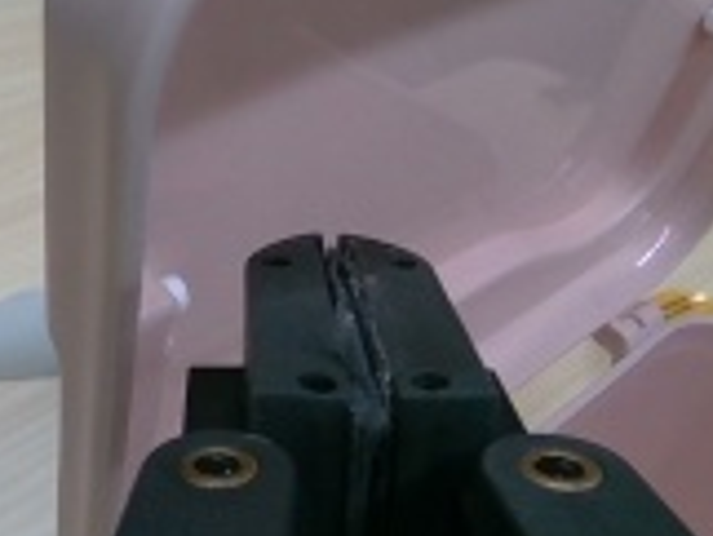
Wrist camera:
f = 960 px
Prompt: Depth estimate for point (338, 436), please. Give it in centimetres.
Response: ~8.2 cm

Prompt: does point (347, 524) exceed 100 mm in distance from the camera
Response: no

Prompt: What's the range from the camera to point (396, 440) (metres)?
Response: ~0.081 m

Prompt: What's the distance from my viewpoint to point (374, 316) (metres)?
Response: ~0.095 m

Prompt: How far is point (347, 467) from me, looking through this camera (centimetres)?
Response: ~8.2 cm

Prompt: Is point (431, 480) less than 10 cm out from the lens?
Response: yes

